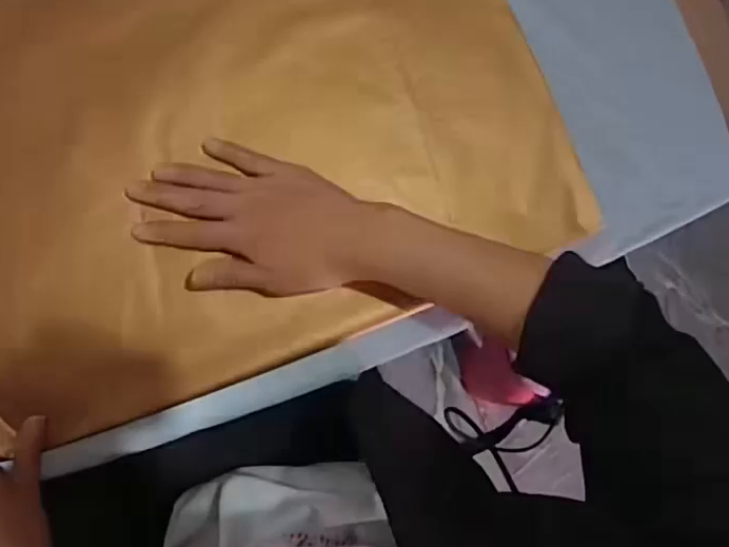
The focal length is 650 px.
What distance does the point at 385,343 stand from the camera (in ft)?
1.57

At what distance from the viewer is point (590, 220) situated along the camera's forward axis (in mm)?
503

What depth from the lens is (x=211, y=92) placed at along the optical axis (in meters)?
0.45

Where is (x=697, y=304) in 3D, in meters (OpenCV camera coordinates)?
(0.631, 0.061, 1.100)

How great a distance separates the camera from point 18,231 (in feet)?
1.34

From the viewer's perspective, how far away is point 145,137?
436 millimetres

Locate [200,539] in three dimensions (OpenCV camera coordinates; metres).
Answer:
(-0.120, 0.209, 0.462)

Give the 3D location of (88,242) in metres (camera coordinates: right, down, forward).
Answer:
(-0.192, -0.021, 0.423)

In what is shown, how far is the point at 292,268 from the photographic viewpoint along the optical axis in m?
0.41

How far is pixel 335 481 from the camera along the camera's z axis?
0.49 m

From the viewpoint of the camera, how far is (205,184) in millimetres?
426

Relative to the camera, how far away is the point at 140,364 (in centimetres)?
43.5
